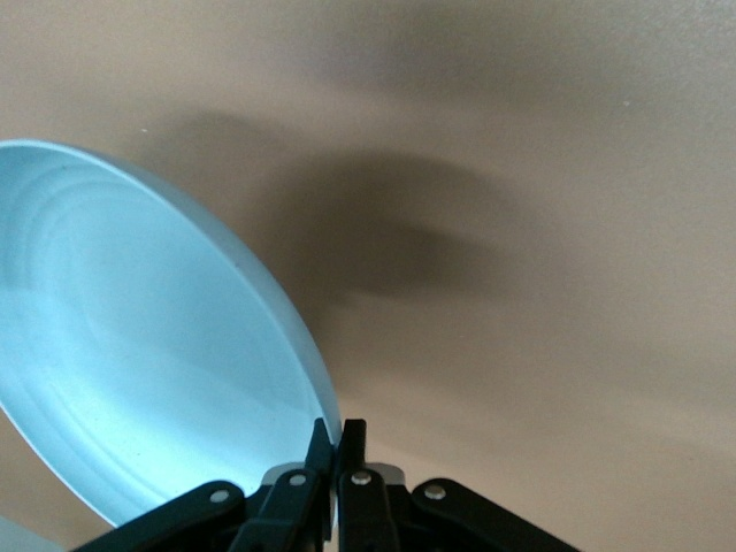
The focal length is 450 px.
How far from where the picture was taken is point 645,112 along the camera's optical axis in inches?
6.58

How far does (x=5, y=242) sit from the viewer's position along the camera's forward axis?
0.183 metres

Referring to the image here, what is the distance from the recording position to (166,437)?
0.727 ft

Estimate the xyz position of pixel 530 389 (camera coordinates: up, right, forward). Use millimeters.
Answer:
(-62, 89, 248)

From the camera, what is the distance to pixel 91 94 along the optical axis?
0.840ft

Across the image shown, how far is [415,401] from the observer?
0.931 feet

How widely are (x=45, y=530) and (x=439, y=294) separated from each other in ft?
2.674

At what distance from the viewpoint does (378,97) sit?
7.85 inches

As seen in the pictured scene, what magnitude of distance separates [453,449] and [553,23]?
0.804 feet

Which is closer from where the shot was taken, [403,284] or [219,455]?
[219,455]

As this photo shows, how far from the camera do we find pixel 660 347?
21.0cm

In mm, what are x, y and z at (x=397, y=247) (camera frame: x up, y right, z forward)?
(16, 14, 234)

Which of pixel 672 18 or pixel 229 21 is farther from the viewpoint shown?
pixel 229 21

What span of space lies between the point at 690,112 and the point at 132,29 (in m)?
0.257

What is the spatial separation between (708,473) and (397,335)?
0.593 feet

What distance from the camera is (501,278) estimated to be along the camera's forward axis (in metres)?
0.222

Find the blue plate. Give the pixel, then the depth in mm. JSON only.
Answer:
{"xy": [139, 346], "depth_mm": 204}
